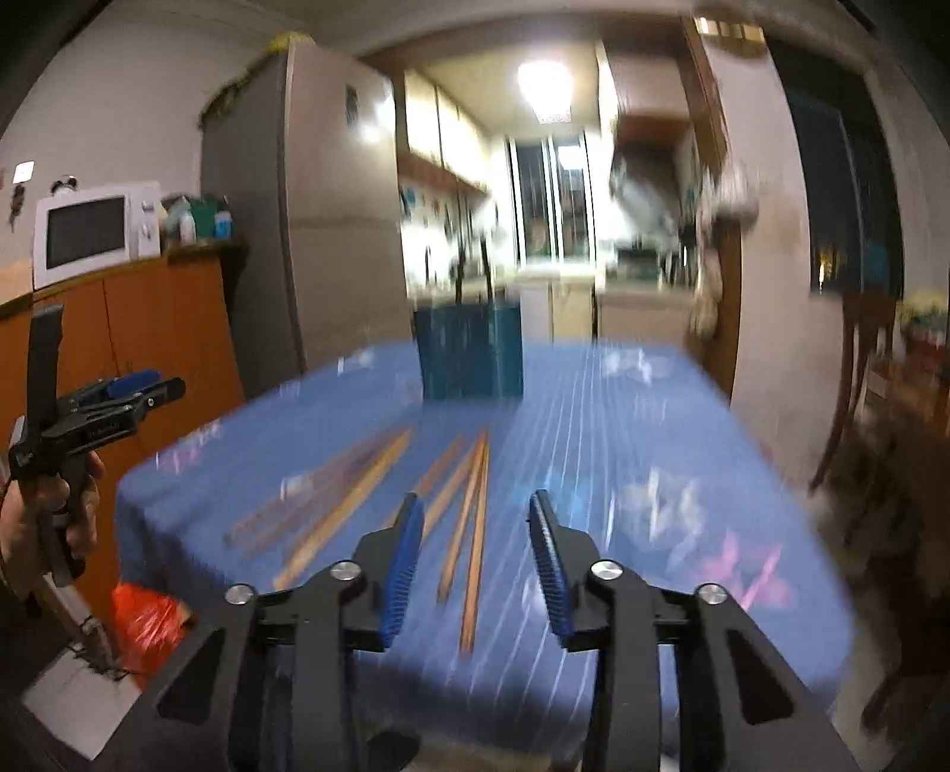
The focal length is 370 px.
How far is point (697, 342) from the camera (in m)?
1.42
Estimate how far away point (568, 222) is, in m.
3.18
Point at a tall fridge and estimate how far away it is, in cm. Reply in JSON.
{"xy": [321, 226], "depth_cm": 93.5}
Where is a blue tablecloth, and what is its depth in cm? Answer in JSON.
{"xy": [624, 428], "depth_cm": 38.0}
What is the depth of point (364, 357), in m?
0.85
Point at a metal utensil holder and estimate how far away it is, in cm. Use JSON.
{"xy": [469, 351], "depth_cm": 47.3}
